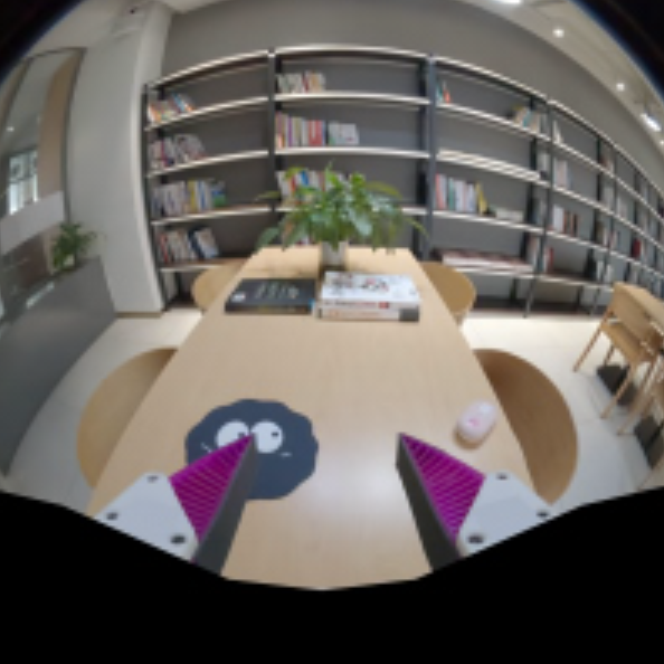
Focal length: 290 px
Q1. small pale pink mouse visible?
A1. yes

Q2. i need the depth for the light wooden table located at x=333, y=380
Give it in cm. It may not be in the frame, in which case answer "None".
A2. 56.6 cm.

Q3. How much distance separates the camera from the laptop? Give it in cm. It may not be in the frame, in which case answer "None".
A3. None

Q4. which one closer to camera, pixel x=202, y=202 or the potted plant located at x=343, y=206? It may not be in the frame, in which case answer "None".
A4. The potted plant located at x=343, y=206 is closer to the camera.

